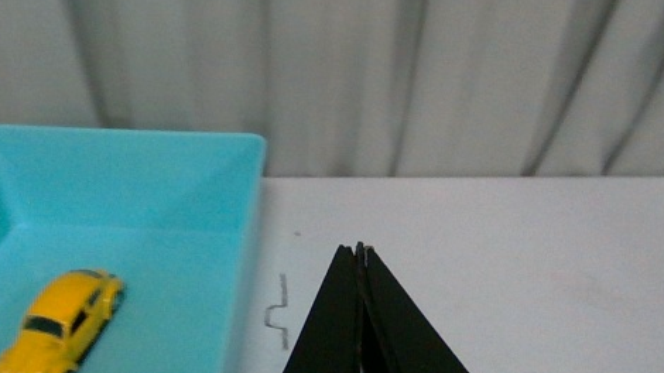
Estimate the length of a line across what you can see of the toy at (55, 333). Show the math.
True size ≈ 4.9 cm
Edges: (25, 315), (87, 352)
Apparent size = sqrt((87 - 25)^2 + (352 - 315)^2) = 72 px
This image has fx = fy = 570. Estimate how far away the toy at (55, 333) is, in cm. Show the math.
Distance from the camera = focal length * true size / apparent size = 570 * 4.9 / 72 = 38.8 cm
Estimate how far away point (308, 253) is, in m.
0.489
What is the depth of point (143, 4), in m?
0.451
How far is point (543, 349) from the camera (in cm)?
41.6
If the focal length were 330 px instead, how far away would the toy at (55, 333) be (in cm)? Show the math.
Distance from the camera = focal length * true size / apparent size = 330 * 4.9 / 72 = 22.5 cm
